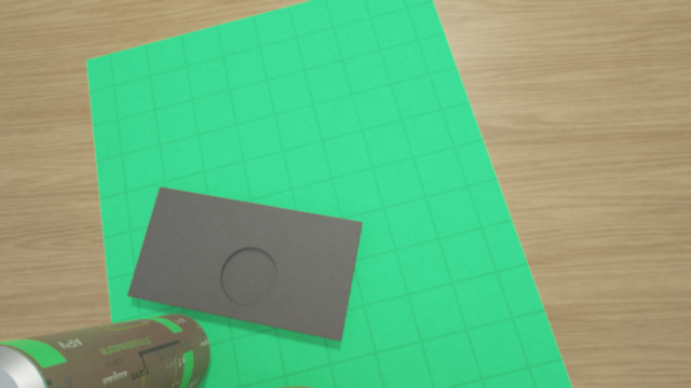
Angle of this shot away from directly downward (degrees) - 14 deg
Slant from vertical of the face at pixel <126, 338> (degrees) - 0 deg
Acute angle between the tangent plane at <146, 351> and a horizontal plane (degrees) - 90 deg
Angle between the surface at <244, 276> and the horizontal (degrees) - 0 deg
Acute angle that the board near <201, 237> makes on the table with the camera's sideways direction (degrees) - 11 deg
